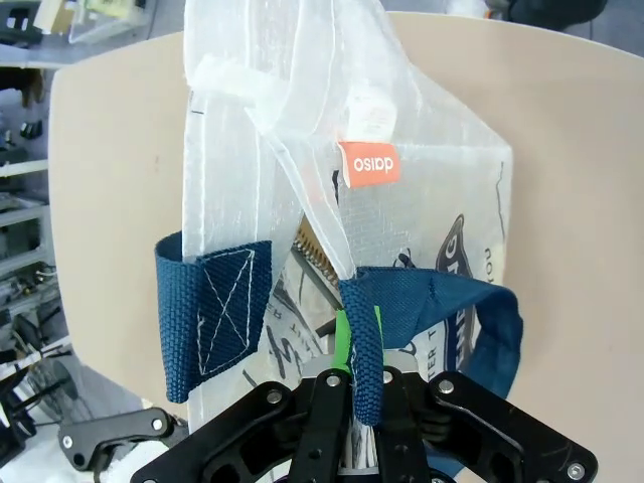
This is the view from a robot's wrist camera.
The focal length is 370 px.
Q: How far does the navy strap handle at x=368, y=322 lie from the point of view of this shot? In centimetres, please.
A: 10.6 centimetres
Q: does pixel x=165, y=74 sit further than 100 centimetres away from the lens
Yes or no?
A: no
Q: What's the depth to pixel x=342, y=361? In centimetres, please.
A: 11.2 centimetres
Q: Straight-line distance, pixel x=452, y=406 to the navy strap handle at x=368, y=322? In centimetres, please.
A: 3.4 centimetres
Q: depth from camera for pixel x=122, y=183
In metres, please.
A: 0.532 metres
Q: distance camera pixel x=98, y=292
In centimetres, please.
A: 60.4 centimetres
